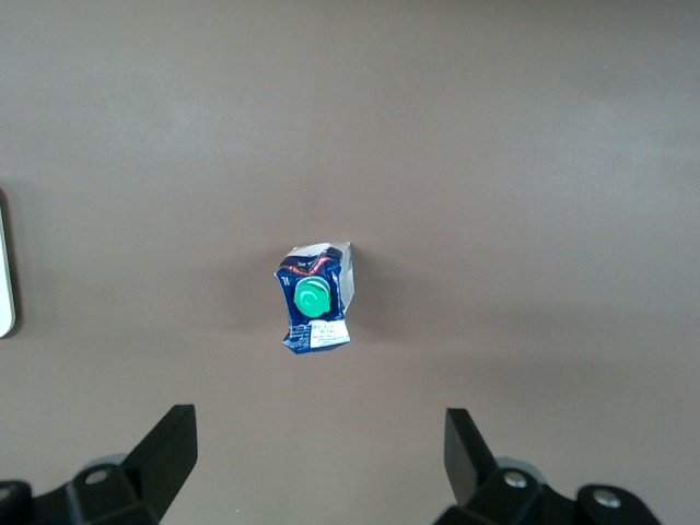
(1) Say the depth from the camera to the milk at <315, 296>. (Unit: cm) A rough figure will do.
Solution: The milk at <315, 296> sits about 35 cm away.
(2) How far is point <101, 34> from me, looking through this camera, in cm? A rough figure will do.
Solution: Point <101, 34> sits about 52 cm away.
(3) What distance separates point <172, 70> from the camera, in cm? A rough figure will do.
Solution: Roughly 52 cm from the viewpoint.
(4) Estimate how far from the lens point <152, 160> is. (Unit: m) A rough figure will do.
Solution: Roughly 0.54 m.
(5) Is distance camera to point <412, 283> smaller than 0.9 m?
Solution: yep
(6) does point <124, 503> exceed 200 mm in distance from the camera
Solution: nope
